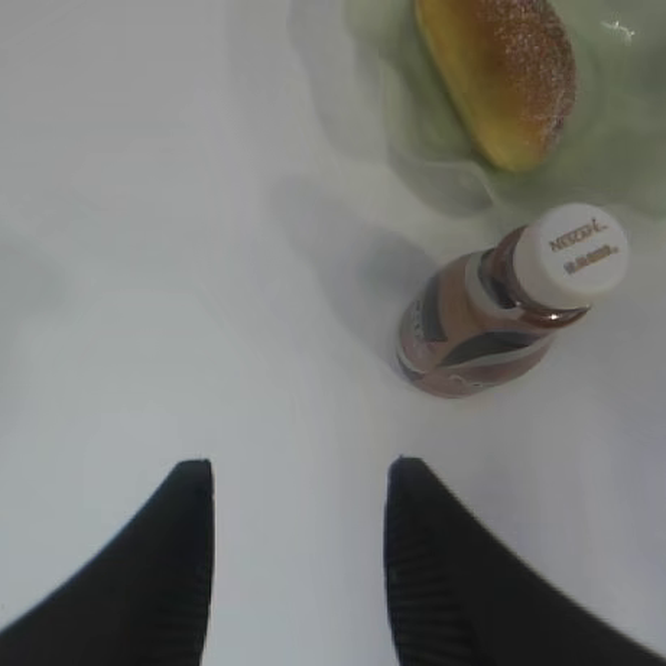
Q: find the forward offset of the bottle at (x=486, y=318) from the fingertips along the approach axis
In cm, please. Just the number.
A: 14.8
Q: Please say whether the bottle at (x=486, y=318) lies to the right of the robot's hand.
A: yes
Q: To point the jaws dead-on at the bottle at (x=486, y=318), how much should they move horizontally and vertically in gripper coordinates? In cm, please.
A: right 7.1 and down 2.0
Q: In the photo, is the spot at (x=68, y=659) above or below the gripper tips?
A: below
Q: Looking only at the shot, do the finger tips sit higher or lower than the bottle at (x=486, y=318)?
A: lower
